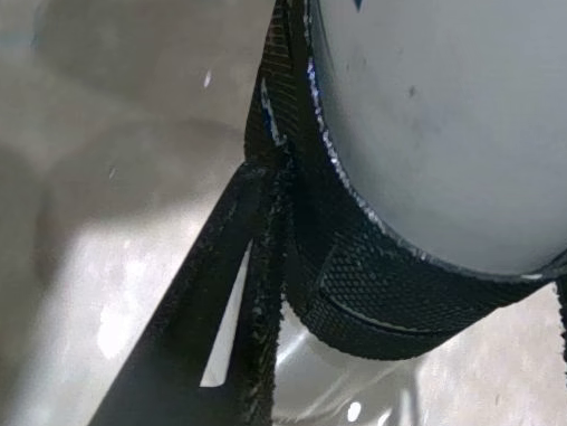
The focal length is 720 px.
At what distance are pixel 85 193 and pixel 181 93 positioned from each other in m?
0.059

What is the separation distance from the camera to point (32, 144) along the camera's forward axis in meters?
0.282

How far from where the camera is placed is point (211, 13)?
1.062ft

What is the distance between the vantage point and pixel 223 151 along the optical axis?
297 millimetres

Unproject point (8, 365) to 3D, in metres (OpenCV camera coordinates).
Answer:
(-0.092, 0.051, 0.249)

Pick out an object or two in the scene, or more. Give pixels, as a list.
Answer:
- cleaner (529, 64)

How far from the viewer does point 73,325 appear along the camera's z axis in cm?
25.9

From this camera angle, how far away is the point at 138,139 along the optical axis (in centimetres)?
29.2

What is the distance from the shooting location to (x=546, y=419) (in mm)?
277

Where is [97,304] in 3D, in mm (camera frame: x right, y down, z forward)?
(-66, 33, 263)

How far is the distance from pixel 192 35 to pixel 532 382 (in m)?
0.205

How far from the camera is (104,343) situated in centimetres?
25.8

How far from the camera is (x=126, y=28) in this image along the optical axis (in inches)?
12.27

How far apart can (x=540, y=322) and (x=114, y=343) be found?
0.171 metres
